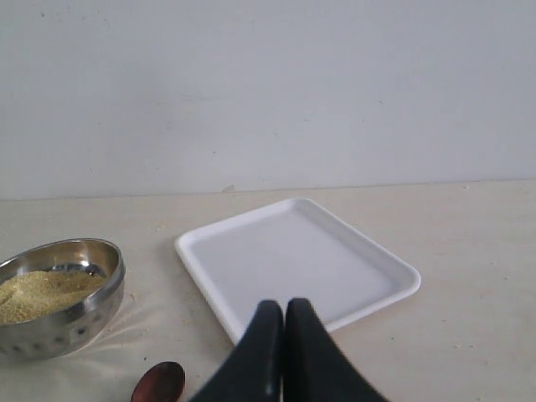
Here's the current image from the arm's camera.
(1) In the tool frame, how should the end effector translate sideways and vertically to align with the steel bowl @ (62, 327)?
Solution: left: 0.185 meters and down: 0.161 meters
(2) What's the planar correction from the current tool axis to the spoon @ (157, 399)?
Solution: left: 0.098 meters and down: 0.198 meters
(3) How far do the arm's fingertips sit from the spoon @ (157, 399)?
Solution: 0.294 meters
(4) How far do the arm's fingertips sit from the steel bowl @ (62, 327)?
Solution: 0.342 meters
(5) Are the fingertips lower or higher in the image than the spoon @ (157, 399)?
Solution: higher
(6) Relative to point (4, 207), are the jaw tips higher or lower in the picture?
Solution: lower
